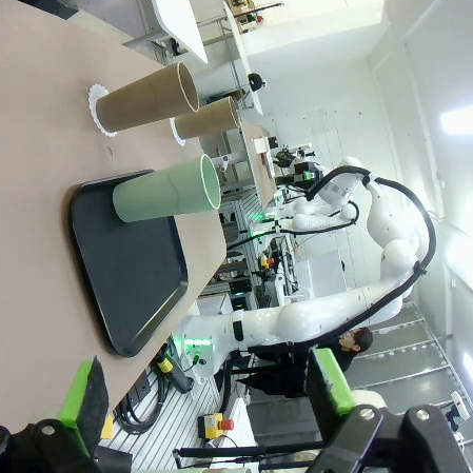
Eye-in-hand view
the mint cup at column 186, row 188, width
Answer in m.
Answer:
Approximately 0.070 metres.
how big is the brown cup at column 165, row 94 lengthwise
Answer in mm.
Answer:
Approximately 169 millimetres.
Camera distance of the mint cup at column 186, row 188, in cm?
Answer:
Approximately 54.8 centimetres.
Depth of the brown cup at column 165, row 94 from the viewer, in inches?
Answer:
Approximately 22.0 inches.
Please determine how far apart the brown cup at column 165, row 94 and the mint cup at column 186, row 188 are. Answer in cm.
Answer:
Approximately 14.9 centimetres.
